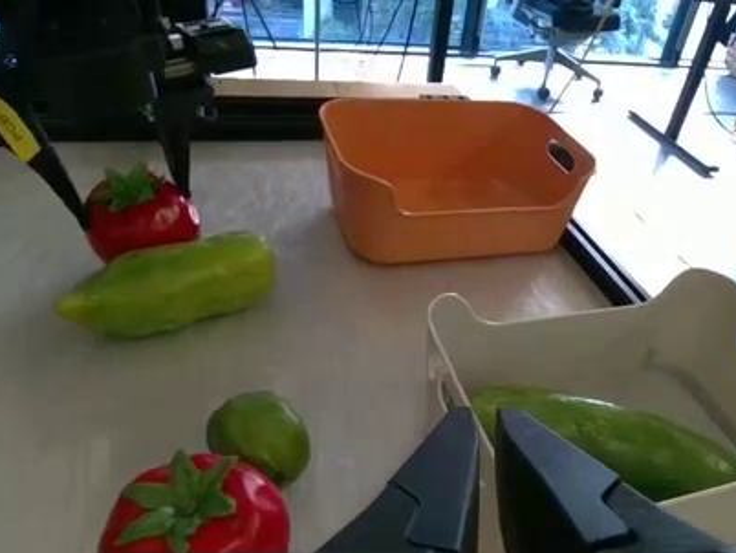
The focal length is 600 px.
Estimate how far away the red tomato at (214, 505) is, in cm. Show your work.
Actual size ≈ 6.1 cm
Edges: (114, 505), (284, 505)
Size in the image = 284 - 114 = 170 px
Depth = focal length × actual size / size in the image = 600 × 6.1 / 170 = 21.5 cm
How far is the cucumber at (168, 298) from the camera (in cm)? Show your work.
Actual size ≈ 4.9 cm
Edges: (156, 247), (175, 328)
Size in the image = √((175 - 156)² + (328 - 247)²) = 83 px
Depth = focal length × actual size / size in the image = 600 × 4.9 / 83 = 35.4 cm
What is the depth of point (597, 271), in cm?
47.0
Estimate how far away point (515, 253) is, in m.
0.48
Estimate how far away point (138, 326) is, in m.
0.35
